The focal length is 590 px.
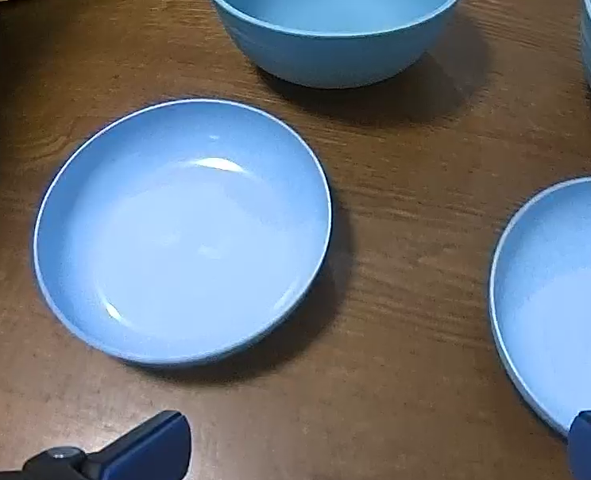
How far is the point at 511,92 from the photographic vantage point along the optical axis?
0.353 metres

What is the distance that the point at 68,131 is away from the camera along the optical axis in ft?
1.158

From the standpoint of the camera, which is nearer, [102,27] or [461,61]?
[461,61]

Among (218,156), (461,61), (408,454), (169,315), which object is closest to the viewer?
(408,454)

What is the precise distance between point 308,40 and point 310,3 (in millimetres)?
118

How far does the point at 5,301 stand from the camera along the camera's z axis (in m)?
0.293

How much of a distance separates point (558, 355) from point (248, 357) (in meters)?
0.147

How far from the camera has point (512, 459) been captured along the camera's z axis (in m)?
0.239

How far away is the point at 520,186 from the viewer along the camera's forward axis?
0.314 metres

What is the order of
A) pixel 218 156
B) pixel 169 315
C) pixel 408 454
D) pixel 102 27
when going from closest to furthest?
1. pixel 408 454
2. pixel 169 315
3. pixel 218 156
4. pixel 102 27

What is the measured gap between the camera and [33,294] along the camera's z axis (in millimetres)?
294

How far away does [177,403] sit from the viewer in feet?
0.858

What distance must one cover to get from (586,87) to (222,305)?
0.905 ft

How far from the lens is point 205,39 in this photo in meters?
0.390

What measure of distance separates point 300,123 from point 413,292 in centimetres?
12.5

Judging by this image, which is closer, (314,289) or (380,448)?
(380,448)

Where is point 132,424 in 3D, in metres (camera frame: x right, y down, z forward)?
(-0.077, 0.083, 0.257)

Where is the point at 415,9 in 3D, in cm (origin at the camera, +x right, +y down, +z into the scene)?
(7.4, -15.1, 35.8)

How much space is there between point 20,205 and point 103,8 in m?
0.183

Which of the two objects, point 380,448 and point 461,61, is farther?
point 461,61

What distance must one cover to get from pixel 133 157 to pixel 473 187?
7.32 inches

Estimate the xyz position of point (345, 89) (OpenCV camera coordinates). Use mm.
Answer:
(30, -93, 357)

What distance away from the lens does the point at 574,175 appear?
317 millimetres
